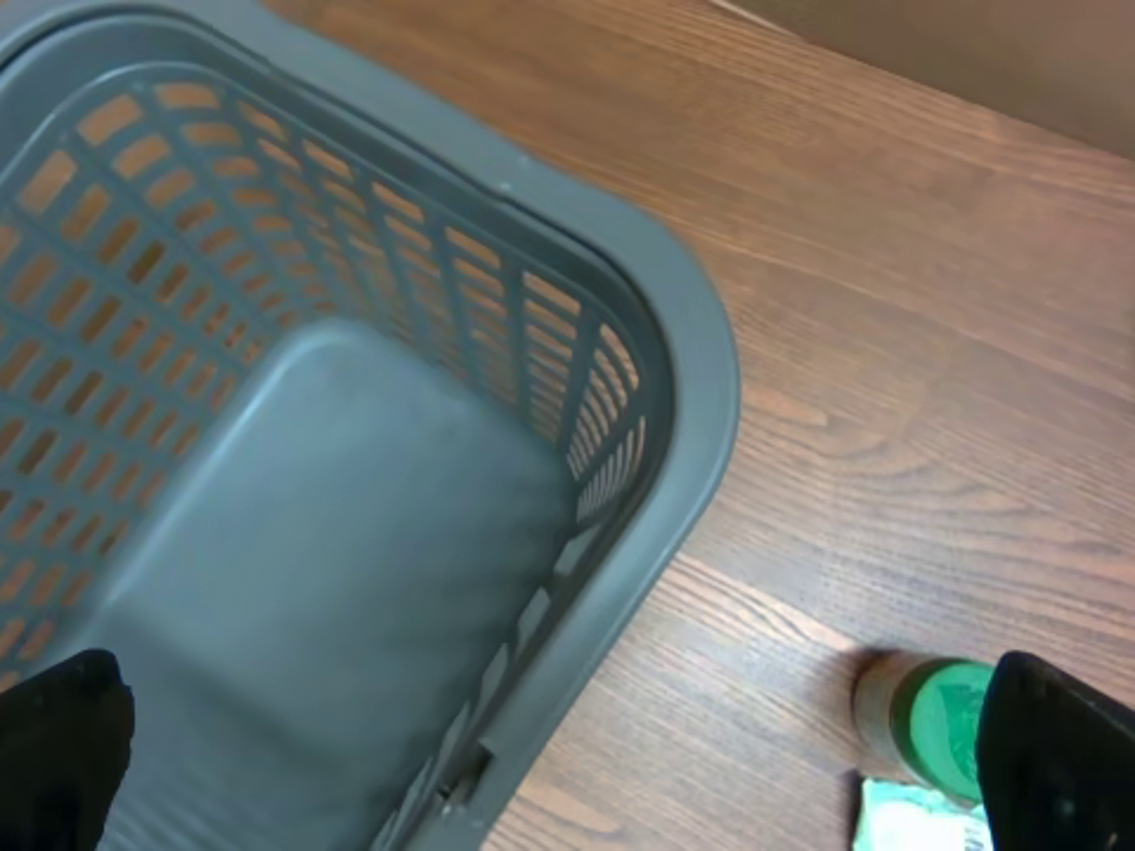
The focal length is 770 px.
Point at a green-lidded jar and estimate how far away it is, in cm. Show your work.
Pixel: (918, 700)
Edges: (914, 776), (926, 656)
Size in the image = √((926 - 914)² + (776 - 656)²) = 121 px
Real size ≈ 5.9 cm
Depth = focal length · real size / size in the image = 770 · 5.9 / 121 = 37.5 cm
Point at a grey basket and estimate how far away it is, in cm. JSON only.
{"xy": [249, 388], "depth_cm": 50.4}
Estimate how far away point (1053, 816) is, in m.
0.083
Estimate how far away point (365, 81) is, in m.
0.258
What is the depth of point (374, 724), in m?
0.455
